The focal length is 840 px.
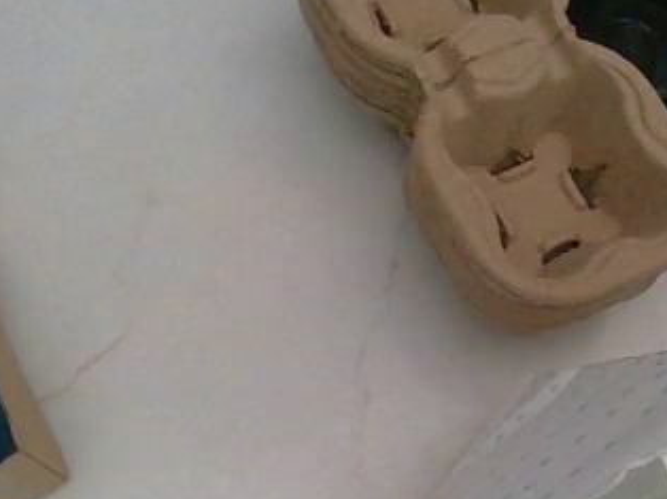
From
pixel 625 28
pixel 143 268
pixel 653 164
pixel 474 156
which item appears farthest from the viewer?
pixel 625 28

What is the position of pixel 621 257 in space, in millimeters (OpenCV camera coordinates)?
(110, 3, 312)

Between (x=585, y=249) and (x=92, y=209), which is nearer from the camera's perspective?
(x=585, y=249)

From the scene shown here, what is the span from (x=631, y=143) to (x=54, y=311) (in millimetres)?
256

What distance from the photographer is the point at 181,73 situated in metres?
0.431

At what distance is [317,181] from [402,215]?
0.044 meters

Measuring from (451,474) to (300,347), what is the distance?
8.7 centimetres

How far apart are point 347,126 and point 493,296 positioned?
0.466 ft

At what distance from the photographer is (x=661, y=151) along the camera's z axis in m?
0.331

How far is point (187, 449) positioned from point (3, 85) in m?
0.197

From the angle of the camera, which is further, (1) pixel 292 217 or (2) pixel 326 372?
(1) pixel 292 217

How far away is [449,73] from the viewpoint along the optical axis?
0.345 metres

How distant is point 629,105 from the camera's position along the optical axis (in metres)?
0.338

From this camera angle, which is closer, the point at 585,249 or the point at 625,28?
the point at 585,249

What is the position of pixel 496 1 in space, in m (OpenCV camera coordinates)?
(0.075, -0.112, 0.389)

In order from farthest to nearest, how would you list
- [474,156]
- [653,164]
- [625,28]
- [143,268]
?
[625,28] > [143,268] > [474,156] > [653,164]

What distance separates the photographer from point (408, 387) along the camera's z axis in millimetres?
367

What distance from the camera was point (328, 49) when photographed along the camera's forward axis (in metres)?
0.374

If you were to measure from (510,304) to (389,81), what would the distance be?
4.20 inches

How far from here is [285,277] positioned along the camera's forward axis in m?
0.387

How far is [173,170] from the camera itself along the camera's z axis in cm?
40.8

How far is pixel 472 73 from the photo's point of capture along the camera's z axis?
338mm

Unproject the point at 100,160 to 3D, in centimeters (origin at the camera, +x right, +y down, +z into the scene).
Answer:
(-10.6, -4.0, 40.9)
